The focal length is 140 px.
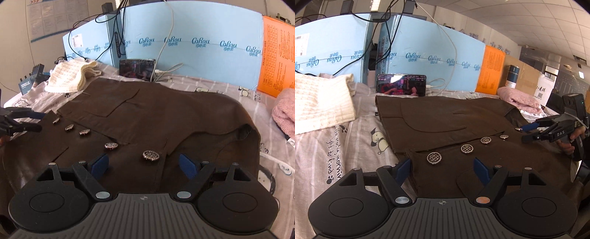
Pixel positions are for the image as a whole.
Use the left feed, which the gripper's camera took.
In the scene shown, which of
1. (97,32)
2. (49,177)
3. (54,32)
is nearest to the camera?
(49,177)

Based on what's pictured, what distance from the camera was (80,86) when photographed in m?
0.44

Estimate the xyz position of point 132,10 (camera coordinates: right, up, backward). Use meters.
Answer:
(-0.035, 0.365, -0.338)

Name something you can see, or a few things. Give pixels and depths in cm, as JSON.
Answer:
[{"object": "blue boxes", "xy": [193, 46], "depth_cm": 34.6}]

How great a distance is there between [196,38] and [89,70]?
388 millimetres

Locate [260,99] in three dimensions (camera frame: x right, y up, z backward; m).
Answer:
(0.355, 0.069, -0.299)

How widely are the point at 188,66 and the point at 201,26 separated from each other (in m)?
0.14

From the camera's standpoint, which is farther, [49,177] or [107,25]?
[107,25]

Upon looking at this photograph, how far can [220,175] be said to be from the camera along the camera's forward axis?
0.07 metres

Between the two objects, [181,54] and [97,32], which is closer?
[181,54]

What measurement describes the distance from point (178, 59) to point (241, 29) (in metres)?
0.24

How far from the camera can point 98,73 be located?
19.19 inches

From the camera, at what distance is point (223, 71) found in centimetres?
35.3

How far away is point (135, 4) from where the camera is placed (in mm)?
343

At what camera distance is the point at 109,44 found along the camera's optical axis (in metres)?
0.45

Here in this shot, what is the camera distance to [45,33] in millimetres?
1399

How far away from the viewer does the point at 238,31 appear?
26.0 cm

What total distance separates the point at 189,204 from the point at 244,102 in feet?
1.01
